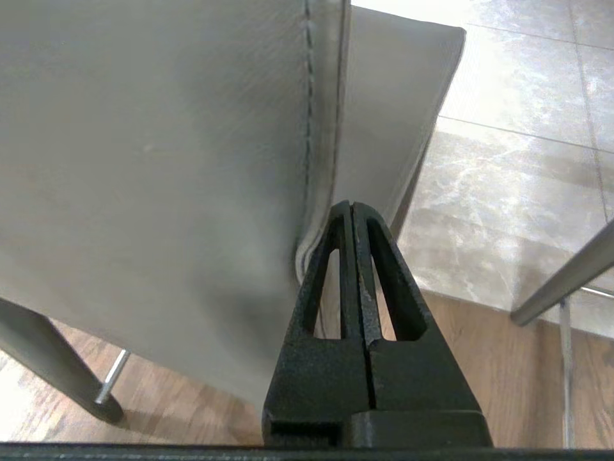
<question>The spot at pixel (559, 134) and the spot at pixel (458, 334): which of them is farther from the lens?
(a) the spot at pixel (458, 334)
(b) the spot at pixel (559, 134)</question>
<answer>b</answer>
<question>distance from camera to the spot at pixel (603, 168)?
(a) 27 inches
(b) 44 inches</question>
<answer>b</answer>
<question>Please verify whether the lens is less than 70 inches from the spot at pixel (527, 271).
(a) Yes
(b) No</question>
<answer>a</answer>
